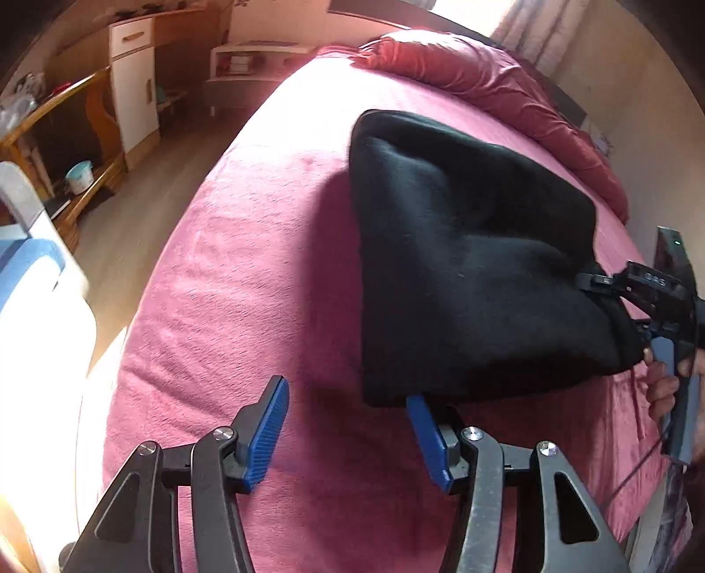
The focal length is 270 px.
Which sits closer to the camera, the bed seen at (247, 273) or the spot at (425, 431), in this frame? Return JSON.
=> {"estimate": "spot at (425, 431)"}
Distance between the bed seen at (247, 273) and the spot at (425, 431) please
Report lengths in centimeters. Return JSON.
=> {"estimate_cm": 14.3}
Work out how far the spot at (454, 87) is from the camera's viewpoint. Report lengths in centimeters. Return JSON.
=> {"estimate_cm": 64.2}
